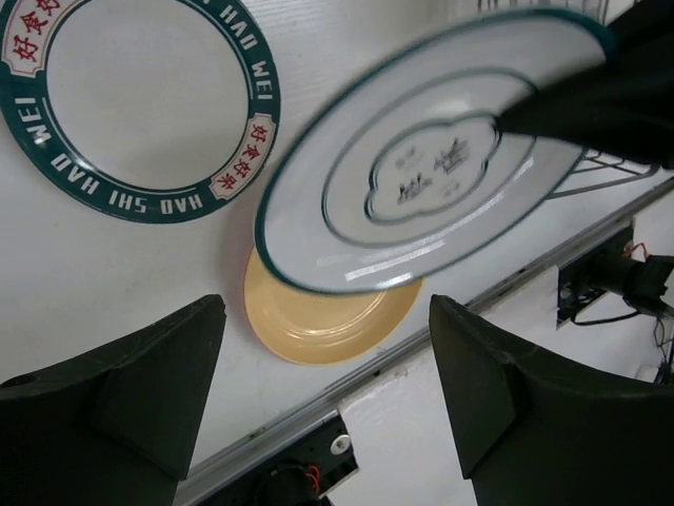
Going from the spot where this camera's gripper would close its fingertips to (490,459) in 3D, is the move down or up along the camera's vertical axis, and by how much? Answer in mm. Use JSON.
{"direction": "down", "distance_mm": 27}

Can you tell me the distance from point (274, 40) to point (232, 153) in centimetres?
9.7

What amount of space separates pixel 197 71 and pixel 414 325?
372 mm

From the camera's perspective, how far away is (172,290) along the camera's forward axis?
0.35m

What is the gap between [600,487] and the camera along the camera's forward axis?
0.06m

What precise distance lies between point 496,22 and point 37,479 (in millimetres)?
165

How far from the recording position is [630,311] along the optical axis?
0.83 m

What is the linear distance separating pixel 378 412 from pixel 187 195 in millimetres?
373

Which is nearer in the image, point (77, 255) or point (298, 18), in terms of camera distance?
point (77, 255)

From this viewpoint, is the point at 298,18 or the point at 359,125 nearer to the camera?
the point at 359,125

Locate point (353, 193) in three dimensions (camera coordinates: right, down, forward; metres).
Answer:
(0.006, -0.029, 0.182)

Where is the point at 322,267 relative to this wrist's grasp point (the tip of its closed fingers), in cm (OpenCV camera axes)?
(-0.3, -1.2, 6.3)

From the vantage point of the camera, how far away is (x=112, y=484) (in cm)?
7.9

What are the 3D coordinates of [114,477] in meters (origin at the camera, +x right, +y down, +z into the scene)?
(-0.044, 0.042, 0.079)

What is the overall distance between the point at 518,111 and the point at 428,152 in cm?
4.3

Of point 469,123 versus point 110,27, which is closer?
point 469,123

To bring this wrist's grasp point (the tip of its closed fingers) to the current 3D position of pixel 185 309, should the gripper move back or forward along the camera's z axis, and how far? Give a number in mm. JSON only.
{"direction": "back", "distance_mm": 22}

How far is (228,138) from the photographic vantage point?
1.076ft

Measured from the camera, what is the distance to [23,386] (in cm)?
7.1

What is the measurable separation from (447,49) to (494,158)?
0.09 meters

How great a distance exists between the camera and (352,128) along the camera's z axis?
147mm

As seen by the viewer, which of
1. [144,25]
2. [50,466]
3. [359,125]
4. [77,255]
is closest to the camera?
[50,466]

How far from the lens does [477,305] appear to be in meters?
0.58

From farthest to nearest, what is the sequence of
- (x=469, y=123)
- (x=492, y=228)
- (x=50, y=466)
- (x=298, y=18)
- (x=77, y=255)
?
(x=298, y=18) → (x=77, y=255) → (x=492, y=228) → (x=469, y=123) → (x=50, y=466)

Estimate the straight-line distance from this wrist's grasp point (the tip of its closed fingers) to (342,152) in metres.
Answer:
0.06

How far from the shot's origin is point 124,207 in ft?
0.98

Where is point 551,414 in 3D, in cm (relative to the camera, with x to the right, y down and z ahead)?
(3.2, 2.4, 6.2)
